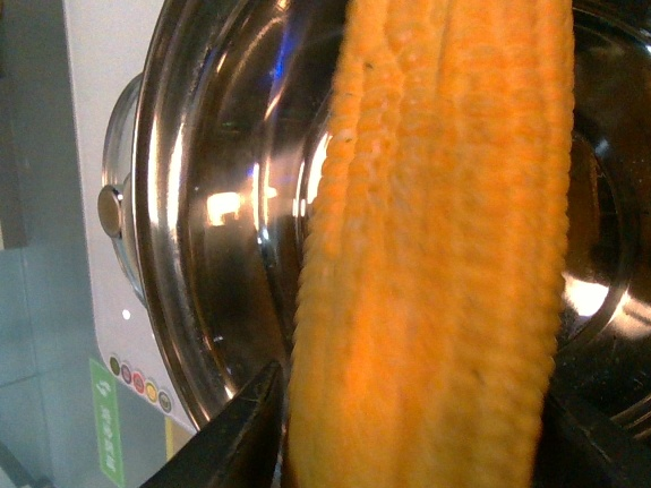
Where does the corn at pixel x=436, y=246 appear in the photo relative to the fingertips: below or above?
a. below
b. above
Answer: b
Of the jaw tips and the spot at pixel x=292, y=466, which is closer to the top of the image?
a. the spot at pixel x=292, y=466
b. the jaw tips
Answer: b
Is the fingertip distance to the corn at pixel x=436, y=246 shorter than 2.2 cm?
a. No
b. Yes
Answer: a
